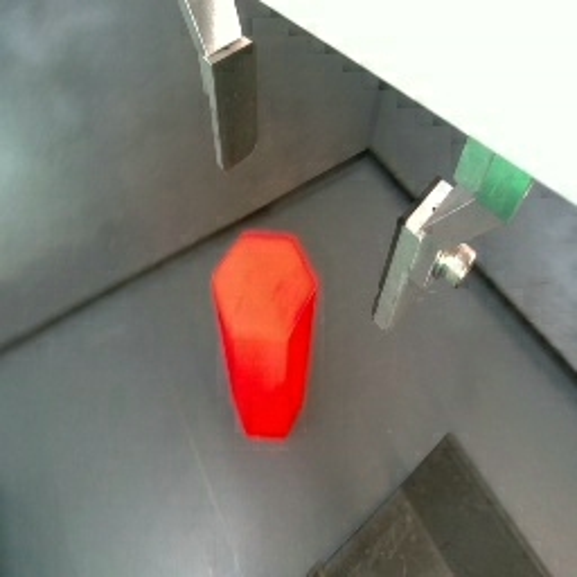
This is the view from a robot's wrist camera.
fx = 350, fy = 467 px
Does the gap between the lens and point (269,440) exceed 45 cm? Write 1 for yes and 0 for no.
0
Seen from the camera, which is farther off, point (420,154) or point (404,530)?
point (420,154)
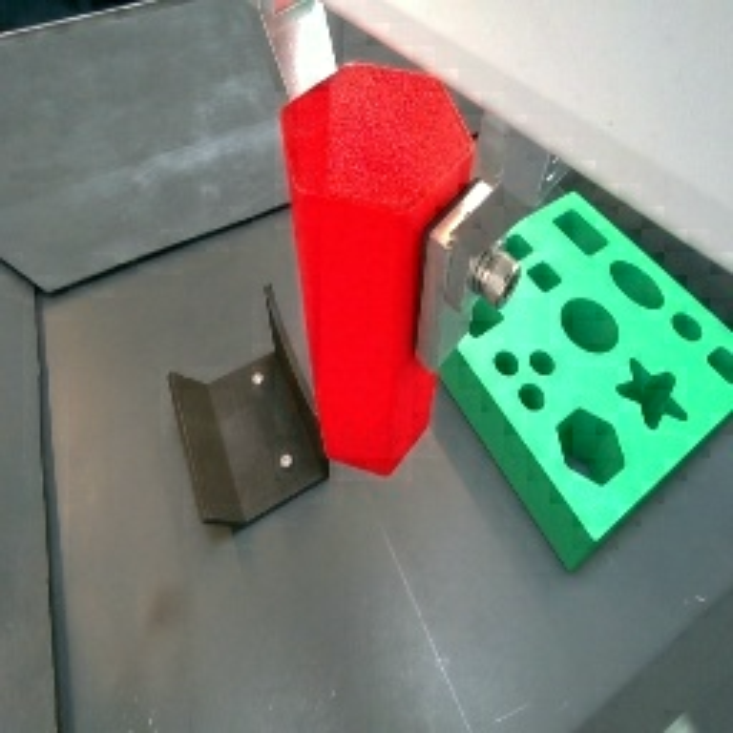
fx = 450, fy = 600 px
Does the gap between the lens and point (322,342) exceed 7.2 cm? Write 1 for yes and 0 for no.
1
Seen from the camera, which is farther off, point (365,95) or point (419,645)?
point (419,645)
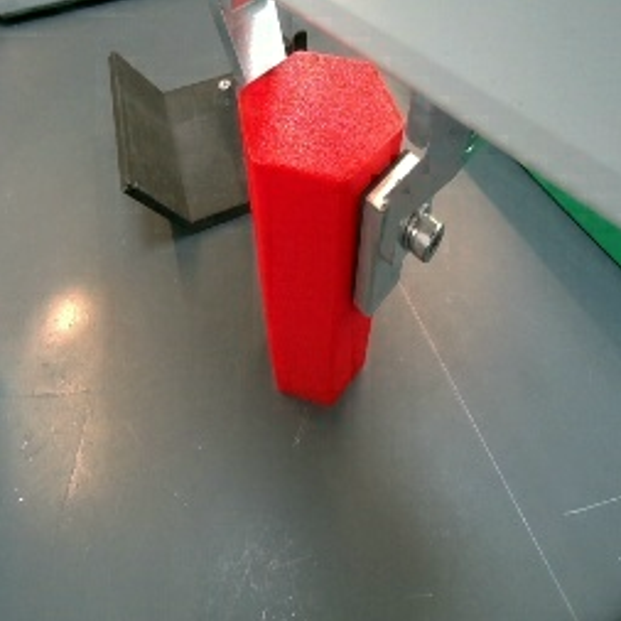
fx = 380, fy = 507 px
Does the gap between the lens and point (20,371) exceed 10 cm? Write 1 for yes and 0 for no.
1
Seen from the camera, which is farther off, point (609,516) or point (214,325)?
point (214,325)
